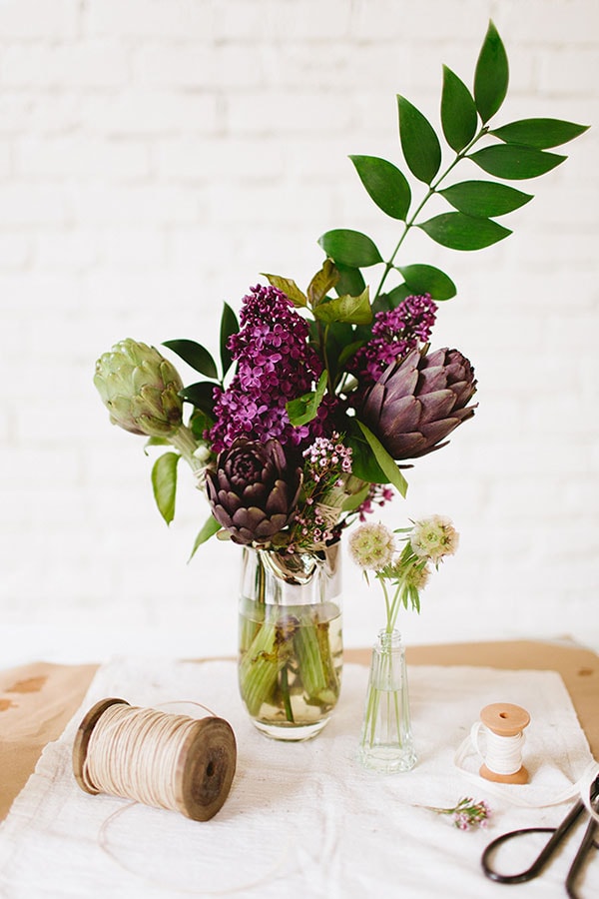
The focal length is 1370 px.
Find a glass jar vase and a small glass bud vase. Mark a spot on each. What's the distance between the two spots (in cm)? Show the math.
Glass jar vase: at (291, 639), depth ≈ 109.2 cm
Small glass bud vase: at (387, 710), depth ≈ 109.4 cm
Difference in the image plane ≈ 9.6 cm
Depth difference = 109.4 - 109.2 = 0.2 cm
Distance = sqrt(difference in the image plane^2 + depth difference^2) = sqrt(9.6^2 + 0.2^2) = 9.6 cm
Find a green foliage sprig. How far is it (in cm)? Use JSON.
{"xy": [460, 196], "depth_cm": 109.8}
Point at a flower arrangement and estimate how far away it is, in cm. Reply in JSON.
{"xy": [333, 372], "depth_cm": 109.7}
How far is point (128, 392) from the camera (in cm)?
104.0
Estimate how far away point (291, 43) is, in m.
1.394
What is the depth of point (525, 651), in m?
1.344
